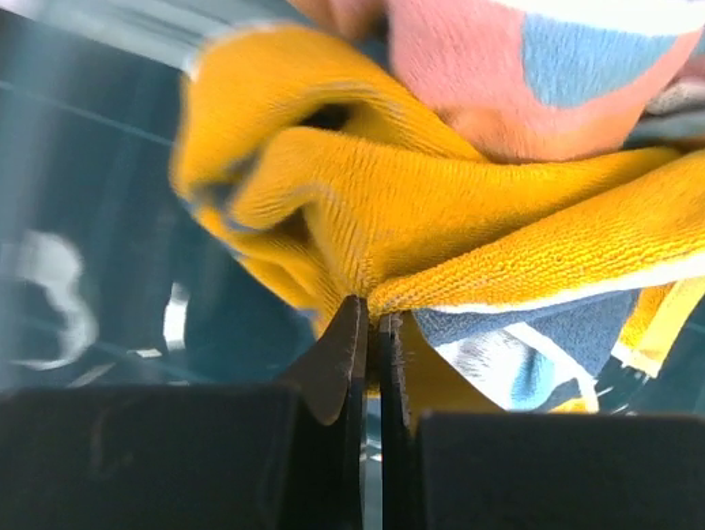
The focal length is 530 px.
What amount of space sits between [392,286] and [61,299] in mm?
207

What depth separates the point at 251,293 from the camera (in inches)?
10.31

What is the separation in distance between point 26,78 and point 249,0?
0.372 ft

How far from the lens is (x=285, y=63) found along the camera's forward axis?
0.148 meters

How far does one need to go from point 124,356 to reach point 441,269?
0.199 metres

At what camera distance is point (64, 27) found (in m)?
0.255

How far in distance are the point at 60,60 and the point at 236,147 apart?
0.159 metres

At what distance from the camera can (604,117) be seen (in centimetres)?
13.6

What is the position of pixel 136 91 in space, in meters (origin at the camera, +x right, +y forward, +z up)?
(-0.102, 0.256, 0.082)

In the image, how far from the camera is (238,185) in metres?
0.163

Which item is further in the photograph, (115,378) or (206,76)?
(115,378)

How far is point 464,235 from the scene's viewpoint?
0.136 m

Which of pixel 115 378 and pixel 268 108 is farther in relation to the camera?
pixel 115 378

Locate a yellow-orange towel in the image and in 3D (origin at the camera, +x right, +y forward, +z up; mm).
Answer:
[493,225], at (37, 137, 10)

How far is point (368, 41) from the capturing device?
148 mm

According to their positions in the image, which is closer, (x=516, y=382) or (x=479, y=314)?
(x=479, y=314)

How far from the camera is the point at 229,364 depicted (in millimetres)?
267

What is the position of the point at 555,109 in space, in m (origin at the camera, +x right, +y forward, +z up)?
(0.052, 0.132, 0.040)
